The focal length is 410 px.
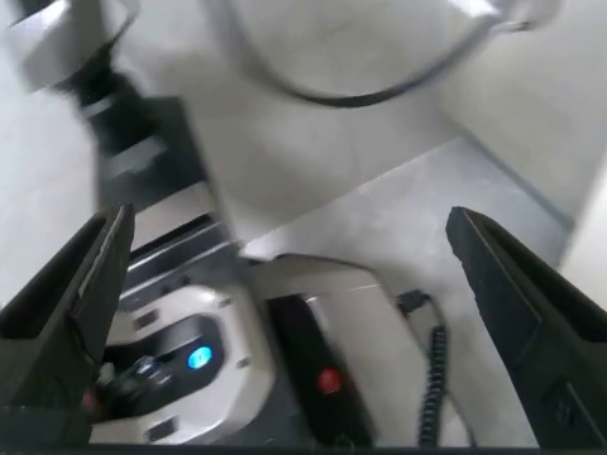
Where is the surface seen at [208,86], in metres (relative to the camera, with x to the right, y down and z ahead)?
(-0.167, -0.245, 0.701)

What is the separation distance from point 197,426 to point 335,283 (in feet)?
1.281

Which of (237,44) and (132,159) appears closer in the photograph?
(132,159)

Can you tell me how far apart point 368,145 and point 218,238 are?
548mm

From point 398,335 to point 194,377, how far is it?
1.134 ft

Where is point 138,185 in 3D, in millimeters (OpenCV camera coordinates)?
(-200, -51, 480)

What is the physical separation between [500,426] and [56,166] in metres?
0.745

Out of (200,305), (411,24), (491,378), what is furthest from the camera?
(411,24)

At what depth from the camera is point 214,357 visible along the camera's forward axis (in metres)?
0.356

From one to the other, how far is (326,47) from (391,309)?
0.460 m

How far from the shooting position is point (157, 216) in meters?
0.456

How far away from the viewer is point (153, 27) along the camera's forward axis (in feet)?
1.993

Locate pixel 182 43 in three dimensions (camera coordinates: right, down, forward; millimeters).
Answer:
(-194, -294, 638)

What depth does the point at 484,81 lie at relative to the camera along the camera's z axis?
74.9 centimetres

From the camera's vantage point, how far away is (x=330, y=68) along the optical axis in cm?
76.1

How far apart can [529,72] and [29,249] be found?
903 millimetres

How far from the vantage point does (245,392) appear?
13.10 inches

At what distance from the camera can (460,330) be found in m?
0.589

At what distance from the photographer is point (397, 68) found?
808 millimetres

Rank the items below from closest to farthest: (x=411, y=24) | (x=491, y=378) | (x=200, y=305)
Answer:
(x=200, y=305), (x=491, y=378), (x=411, y=24)

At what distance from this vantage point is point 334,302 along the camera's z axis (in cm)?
66.4
